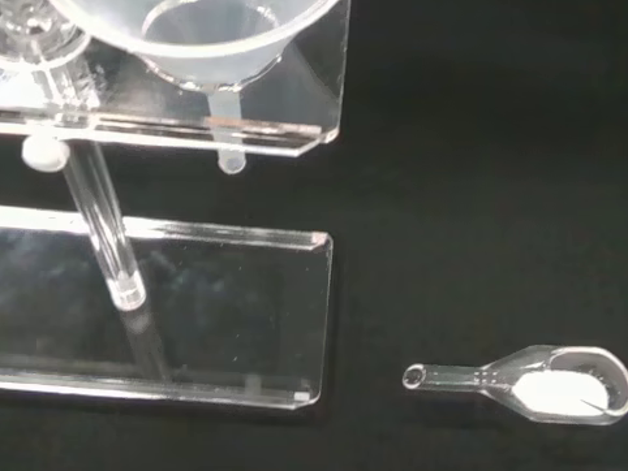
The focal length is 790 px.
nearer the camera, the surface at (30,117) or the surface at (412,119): The surface at (30,117).
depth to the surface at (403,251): 42.9 centimeters.
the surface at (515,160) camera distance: 46.6 centimeters.
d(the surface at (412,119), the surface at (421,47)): 6.4 centimeters.
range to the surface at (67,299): 40.6 centimeters.
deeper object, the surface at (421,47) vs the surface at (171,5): The surface at (421,47).
